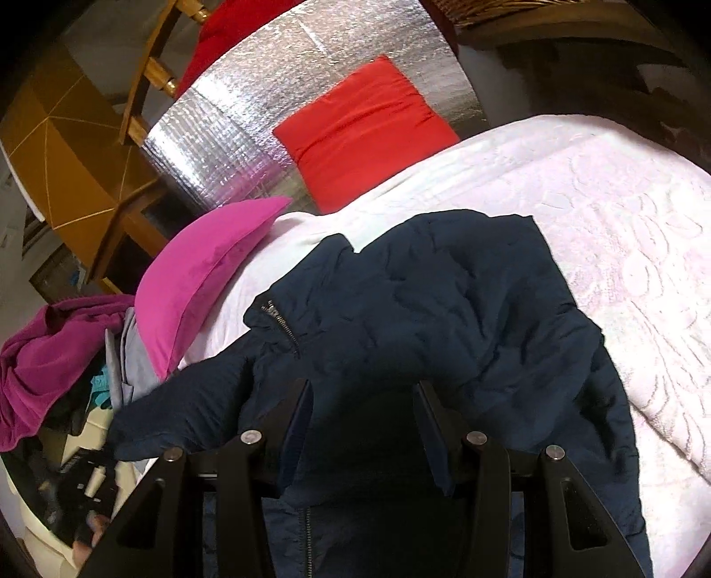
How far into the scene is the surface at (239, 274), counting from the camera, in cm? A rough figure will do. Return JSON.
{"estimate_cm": 47}

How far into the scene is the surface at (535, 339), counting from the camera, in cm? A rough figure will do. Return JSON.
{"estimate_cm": 13}

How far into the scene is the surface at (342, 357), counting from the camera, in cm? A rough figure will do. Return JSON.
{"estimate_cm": 23}

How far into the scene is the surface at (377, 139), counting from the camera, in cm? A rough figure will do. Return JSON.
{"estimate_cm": 54}

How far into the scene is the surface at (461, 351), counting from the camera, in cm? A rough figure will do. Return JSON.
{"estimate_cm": 17}

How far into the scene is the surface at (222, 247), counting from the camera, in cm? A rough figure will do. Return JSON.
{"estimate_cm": 41}

